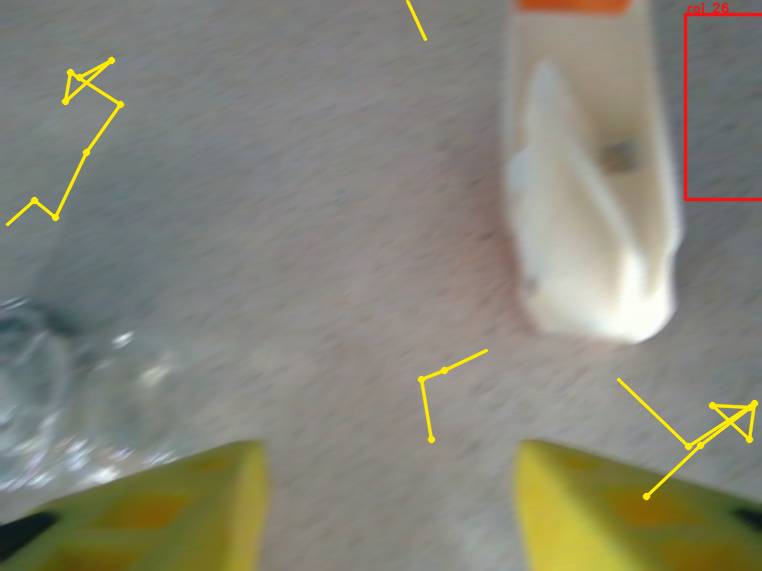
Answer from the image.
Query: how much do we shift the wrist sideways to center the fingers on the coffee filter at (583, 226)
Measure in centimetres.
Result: 8.3 cm right
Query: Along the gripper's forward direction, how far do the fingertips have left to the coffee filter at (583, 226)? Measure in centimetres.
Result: approx. 11.9 cm
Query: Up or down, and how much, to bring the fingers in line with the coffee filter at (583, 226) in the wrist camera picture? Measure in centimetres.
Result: 1.0 cm up
